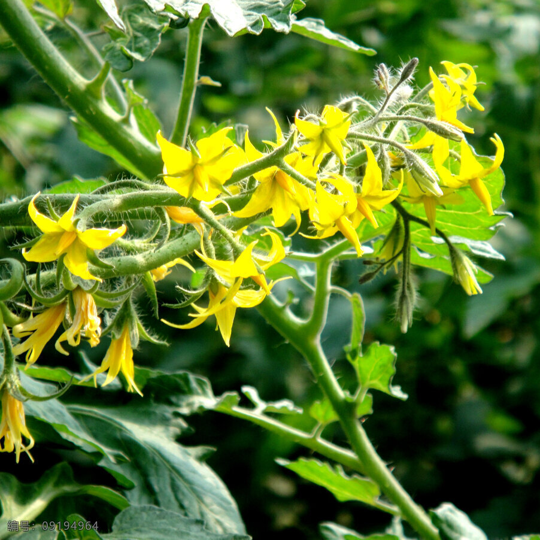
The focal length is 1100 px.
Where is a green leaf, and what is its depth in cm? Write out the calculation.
Position in the image: (161, 463)
Edge pixels: (68, 406), (243, 533)
Apparent span = sqrt((243 - 68)^2 + (533 - 406)^2) = 216 px
Real span: about 5.5 cm
Depth = focal length * real span / apparent span = 1100 * 5.5 / 216 = 28.0 cm
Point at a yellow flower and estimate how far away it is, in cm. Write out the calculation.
Position in the image: (279, 185)
Edge pixels: (269, 109), (278, 225)
Apparent span = sqrt((278 - 269)^2 + (225 - 109)^2) = 116 px
Real span: about 2.2 cm
Depth = focal length * real span / apparent span = 1100 * 2.2 / 116 = 20.9 cm
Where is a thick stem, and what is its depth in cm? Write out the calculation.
Position in the image: (188, 80)
Edge pixels: (178, 145), (202, 14)
Apparent span = sqrt((202 - 178)^2 + (145 - 14)^2) = 133 px
Real span: about 3.3 cm
Depth = focal length * real span / apparent span = 1100 * 3.3 / 133 = 27.3 cm
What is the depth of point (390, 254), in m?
0.242
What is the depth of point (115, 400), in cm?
30.0
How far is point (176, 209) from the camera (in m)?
0.210
